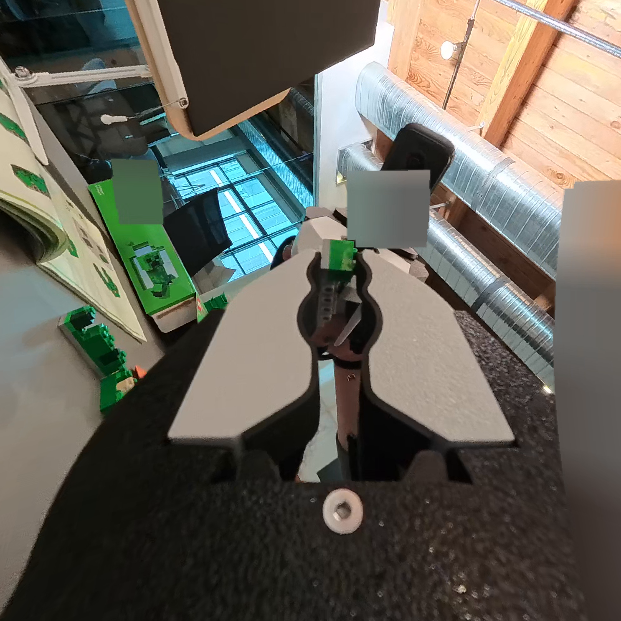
### How far back from the lens is point [199, 84] (millimetres)? Answer in JSON.
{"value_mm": 424}

### Distance of point [403, 8] from the lens (millimetres)? Answer in JSON.
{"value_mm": 2553}

### what is distance of point [12, 488] to the camera
Answer in millimetres. Answer in JSON.
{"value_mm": 135}

### What distance is point [198, 311] from the camera at (millimetres)? Answer in JSON.
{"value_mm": 543}

